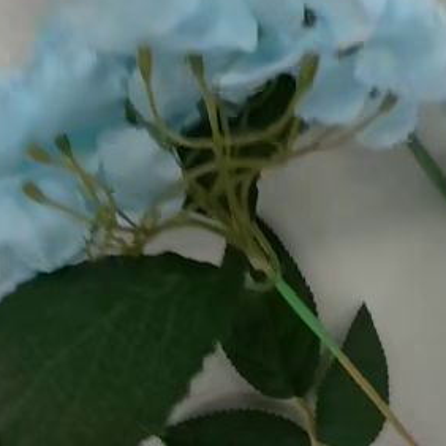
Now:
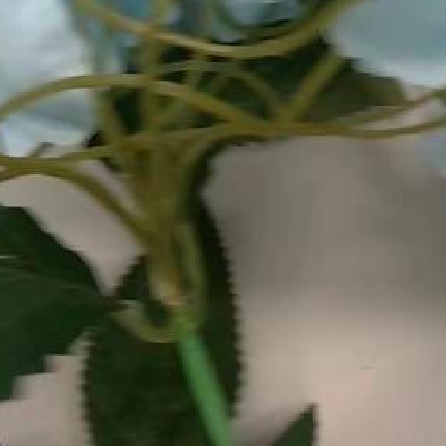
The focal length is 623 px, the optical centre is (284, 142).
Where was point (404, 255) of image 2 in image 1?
[381, 191]
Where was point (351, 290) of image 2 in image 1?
[358, 225]
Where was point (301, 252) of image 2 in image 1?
[318, 214]
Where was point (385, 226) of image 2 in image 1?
[362, 179]
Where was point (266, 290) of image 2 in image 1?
[306, 246]
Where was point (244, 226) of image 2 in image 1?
[278, 213]
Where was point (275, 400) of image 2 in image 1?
[339, 309]
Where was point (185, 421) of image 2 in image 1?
[291, 341]
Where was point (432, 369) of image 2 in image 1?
[425, 252]
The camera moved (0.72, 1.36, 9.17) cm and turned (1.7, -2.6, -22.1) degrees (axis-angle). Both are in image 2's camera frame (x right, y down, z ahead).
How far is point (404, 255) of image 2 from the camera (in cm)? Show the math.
In image 1: (381, 191)
Lens distortion: small
Without the rotation = (381, 191) rotated by (-1.7, 2.6, 22.1) degrees = (380, 248)
Shift in x = 380 - 404 = -24 px
Pixels from centre = 380 - 284 = 96 px
Depth = (focal length × move right - pixels from centre × move ahead) / shift = (623 × 0.72 - 96 × 9.17) / (-24) = (448.56 - 880.32) / (-24) = -431.76 / (-24) = 18.0 cm
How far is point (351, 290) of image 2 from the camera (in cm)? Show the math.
In image 1: (358, 225)
Lens distortion: small
Without the rotation = (358, 225) rotated by (-1.7, 2.6, 22.1) degrees = (346, 271)
Shift in y = 271 - 290 = -19 px
Pixels from centre = 271 - 142 = 129 px
Depth = (focal length × move down - pixels from centre × move ahead) / shift = (623 × 1.36 - 129 × 9.17) / (-19) = (847.28 - 1182.93) / (-19) = -335.65 / (-19) = 17.7 cm
